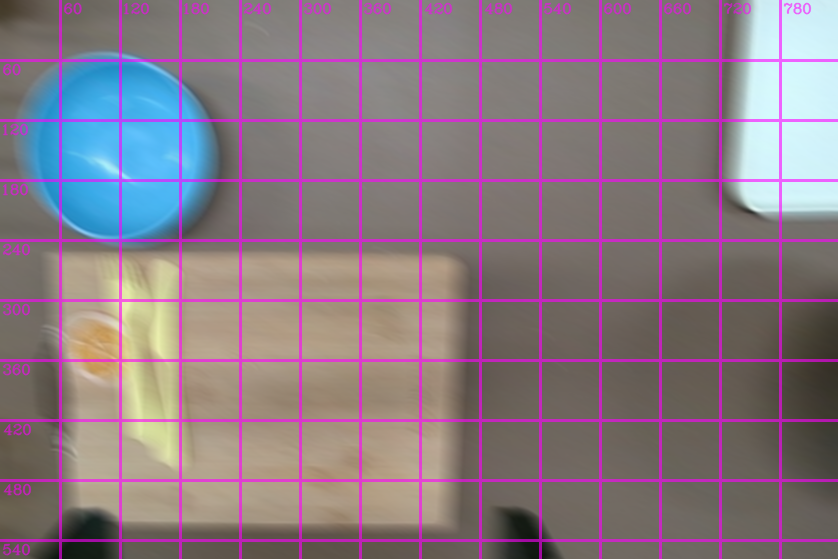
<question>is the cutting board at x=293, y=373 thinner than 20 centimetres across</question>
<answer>No</answer>
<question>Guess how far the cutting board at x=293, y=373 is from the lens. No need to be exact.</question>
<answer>About 54 centimetres</answer>
